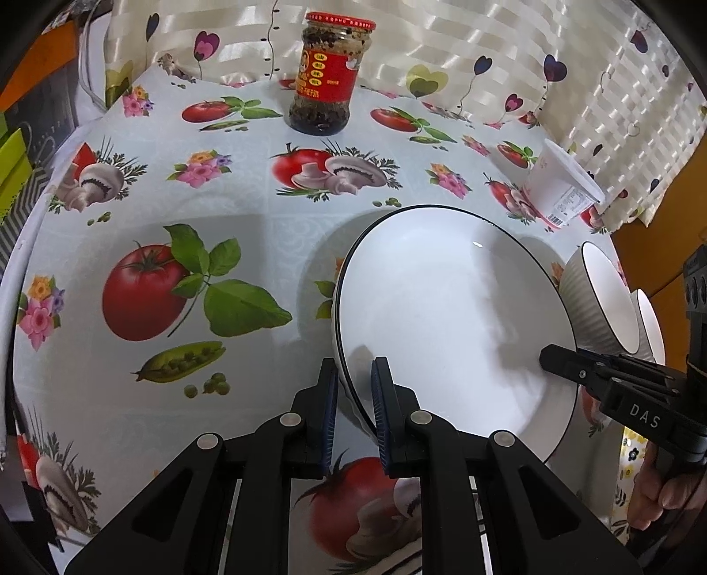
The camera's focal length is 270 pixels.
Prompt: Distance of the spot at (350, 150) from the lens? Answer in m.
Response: 0.246

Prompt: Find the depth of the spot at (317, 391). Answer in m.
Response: 0.094

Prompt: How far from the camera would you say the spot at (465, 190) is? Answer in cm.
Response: 26.3

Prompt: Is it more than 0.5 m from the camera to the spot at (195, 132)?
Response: no

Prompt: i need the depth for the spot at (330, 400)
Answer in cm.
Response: 9.0

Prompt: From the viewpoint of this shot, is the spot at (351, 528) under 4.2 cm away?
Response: no

